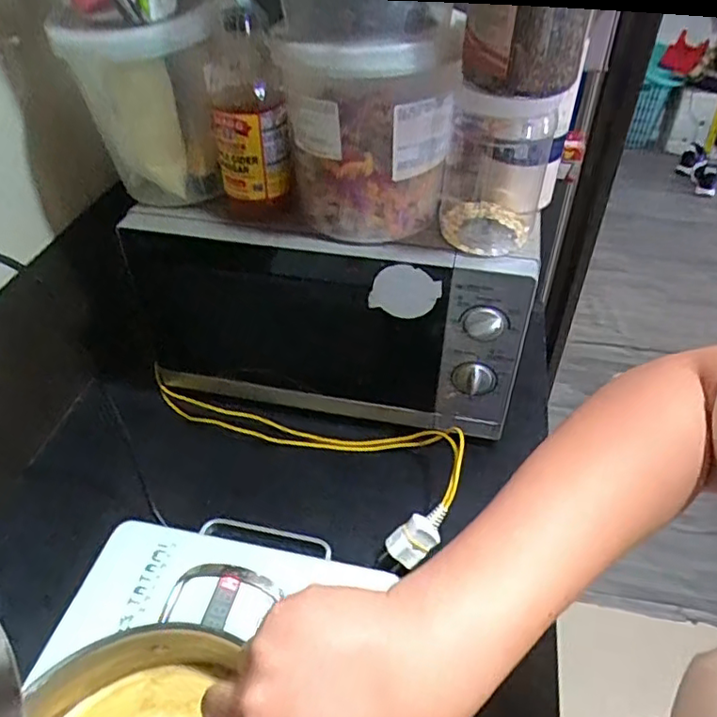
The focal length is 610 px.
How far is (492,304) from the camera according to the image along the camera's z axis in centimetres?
59.3

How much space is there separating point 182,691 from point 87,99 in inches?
21.58

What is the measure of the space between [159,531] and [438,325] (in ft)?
1.109

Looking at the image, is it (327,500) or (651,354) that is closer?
(327,500)

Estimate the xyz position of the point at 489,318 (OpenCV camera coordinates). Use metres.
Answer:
(0.130, -0.040, 0.601)

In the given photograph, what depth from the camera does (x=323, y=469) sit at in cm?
69.8

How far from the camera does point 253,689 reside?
242 millimetres

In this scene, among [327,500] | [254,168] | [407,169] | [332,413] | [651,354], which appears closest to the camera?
[407,169]

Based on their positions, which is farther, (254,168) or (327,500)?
(327,500)

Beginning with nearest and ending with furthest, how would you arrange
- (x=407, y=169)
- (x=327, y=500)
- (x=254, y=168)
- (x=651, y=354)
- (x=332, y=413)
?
(x=407, y=169), (x=254, y=168), (x=327, y=500), (x=332, y=413), (x=651, y=354)

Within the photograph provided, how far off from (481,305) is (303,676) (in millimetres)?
420

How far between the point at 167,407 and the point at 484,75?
21.12 inches

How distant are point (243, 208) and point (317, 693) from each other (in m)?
0.497

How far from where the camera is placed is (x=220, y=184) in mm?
645

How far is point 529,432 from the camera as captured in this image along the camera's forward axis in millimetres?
761

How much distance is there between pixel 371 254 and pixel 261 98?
176 mm

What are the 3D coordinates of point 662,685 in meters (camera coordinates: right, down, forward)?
(0.646, 0.694, 1.289)

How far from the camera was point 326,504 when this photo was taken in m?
0.663

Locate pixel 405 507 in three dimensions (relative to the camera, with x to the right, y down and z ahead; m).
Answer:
(0.051, 0.165, 0.672)

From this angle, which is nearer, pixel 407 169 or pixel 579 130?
pixel 407 169

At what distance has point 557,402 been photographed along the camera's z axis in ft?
5.995

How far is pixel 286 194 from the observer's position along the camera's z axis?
61.8cm

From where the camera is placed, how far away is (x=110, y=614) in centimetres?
52.4
